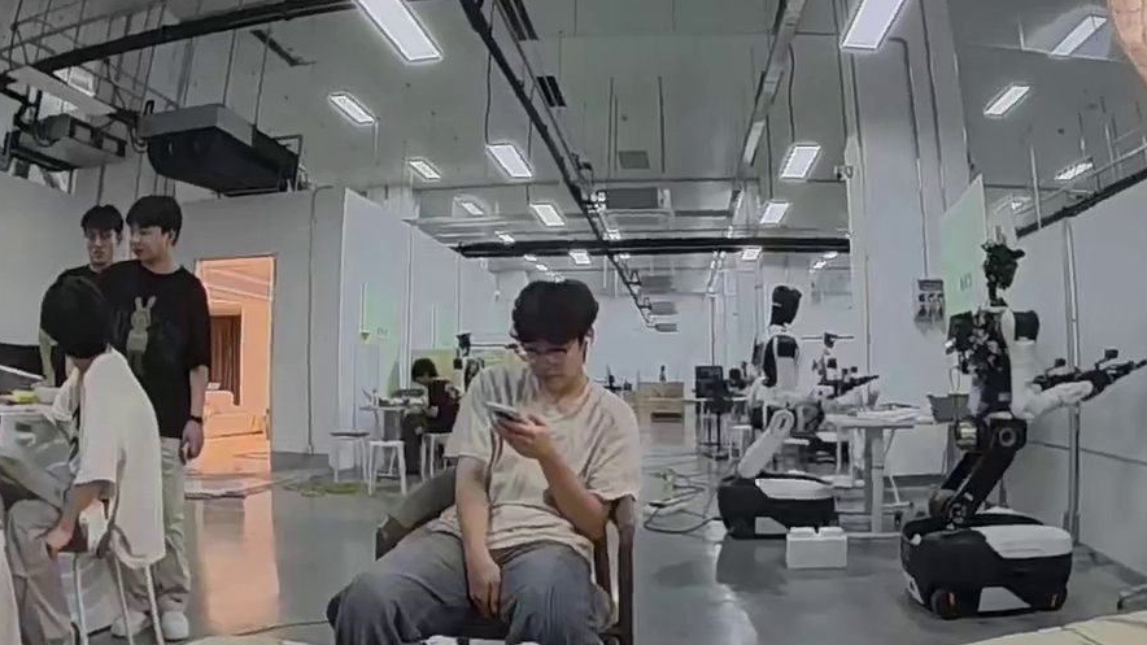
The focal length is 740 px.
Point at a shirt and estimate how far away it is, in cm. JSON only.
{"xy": [598, 438], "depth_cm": 188.1}
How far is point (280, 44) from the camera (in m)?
7.094
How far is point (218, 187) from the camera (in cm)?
692.3
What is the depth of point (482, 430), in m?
1.802
